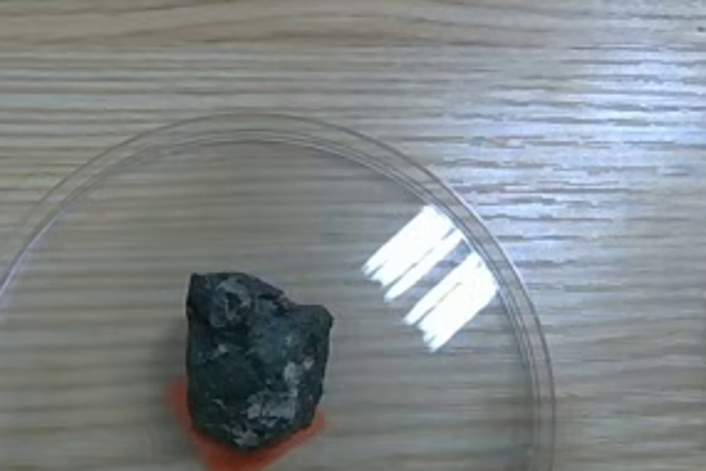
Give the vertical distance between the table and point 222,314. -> 0.022m
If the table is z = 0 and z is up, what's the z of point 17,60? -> 0.000m
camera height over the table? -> 0.165m
